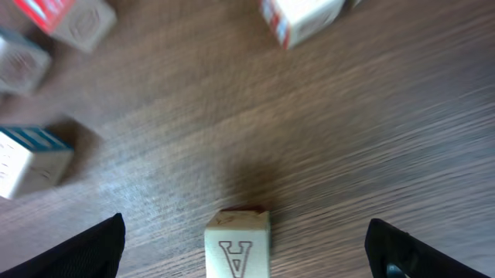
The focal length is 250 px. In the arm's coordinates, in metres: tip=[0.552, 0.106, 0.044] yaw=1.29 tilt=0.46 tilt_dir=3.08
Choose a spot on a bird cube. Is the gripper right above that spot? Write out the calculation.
Bird cube: pixel (36, 154)
Where the gripper would land: (254, 198)
Error right in the image: about -0.118 m
Error up in the image: about 0.025 m
Image right, in the arm's axes = (cos(yaw), sin(yaw)) = (cos(1.29), sin(1.29)) = (0.277, 0.961)
Image up, in the arm's axes = (-sin(yaw), cos(yaw)) = (-0.961, 0.277)
Move = error right * image right + error up * image up = -0.118 * (0.277, 0.961) + 0.025 * (-0.961, 0.277) = (-0.057, -0.106) m
Target = tip + move = (0.552, 0.106) + (-0.057, -0.106) = (0.495, 0.000) m
Length of the move = sqrt((-0.057)^2 + (-0.106)^2) = 0.120 m
Lined up (within 0.02 m)? 0.120 >= 0.02, so no
